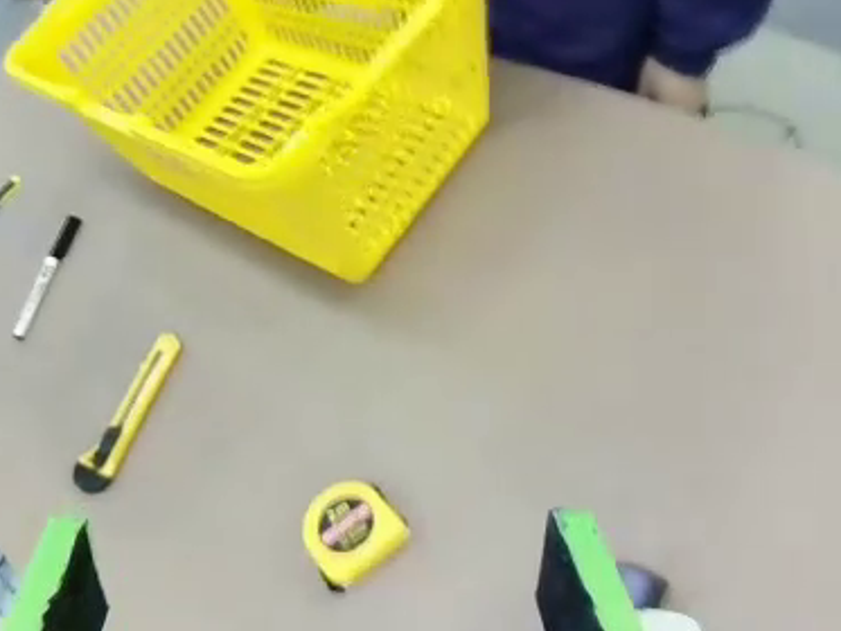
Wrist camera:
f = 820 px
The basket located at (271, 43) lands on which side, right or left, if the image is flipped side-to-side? Right
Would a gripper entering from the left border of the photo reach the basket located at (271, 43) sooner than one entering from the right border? Yes
